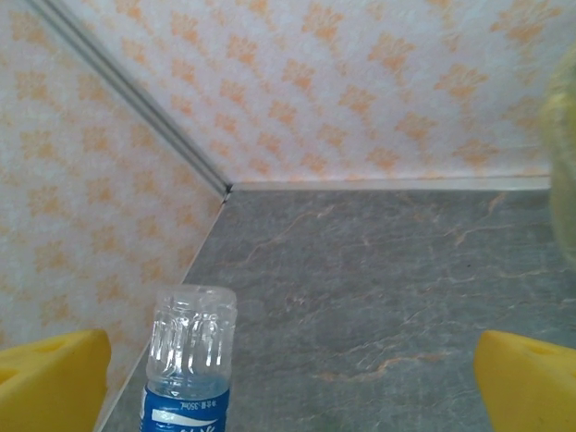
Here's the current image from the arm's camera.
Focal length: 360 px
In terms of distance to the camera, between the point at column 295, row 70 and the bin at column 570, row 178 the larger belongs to the point at column 295, row 70.
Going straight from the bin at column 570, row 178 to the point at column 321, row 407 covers 0.396 meters.
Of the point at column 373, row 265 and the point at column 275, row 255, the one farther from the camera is the point at column 275, row 255.
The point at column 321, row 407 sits 0.461 meters from the camera.
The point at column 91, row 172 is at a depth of 0.667 meters.
